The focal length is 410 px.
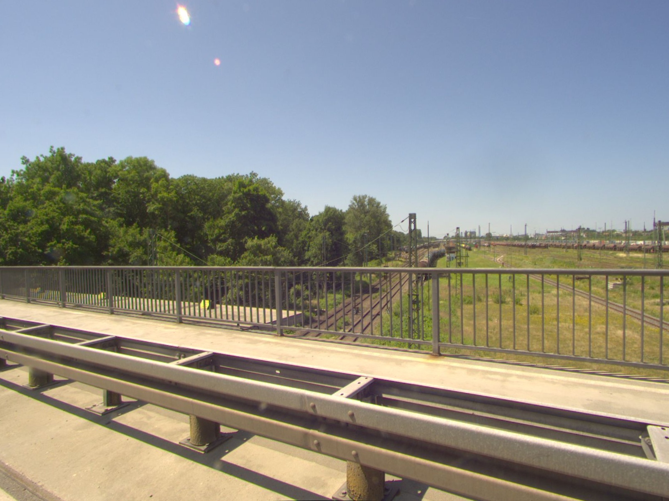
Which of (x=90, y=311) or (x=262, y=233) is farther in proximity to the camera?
(x=262, y=233)

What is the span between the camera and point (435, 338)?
36120 mm

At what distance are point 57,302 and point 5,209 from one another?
1556 inches

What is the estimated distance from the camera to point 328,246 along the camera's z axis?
251 feet

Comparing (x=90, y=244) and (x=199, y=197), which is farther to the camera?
(x=199, y=197)

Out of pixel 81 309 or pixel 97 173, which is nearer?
pixel 81 309

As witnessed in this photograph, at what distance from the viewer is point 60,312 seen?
9.15m

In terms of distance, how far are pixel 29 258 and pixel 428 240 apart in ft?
145

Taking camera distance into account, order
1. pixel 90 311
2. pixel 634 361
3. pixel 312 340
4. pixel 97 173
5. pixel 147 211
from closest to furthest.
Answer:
1. pixel 90 311
2. pixel 634 361
3. pixel 312 340
4. pixel 97 173
5. pixel 147 211

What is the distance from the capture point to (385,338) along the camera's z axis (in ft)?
131

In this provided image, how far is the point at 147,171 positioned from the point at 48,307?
201ft

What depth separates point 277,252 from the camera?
5275 centimetres

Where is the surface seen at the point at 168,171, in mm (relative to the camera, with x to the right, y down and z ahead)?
(-27475, -12468, 67351)

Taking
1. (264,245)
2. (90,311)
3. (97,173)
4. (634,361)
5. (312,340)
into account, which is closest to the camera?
(90,311)

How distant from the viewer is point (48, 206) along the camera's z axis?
42.4m

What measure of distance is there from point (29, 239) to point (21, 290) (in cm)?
3193

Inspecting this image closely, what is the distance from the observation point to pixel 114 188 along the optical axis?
7349cm

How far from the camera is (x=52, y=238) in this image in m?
40.5

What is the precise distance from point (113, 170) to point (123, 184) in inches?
512

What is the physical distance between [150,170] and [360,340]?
47.3 meters

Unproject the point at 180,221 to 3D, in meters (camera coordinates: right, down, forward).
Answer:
(-29.51, -5.41, 77.71)

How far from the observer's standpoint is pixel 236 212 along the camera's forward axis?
2603 inches

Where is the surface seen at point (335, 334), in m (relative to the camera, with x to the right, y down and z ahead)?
(0.07, 8.86, 44.89)
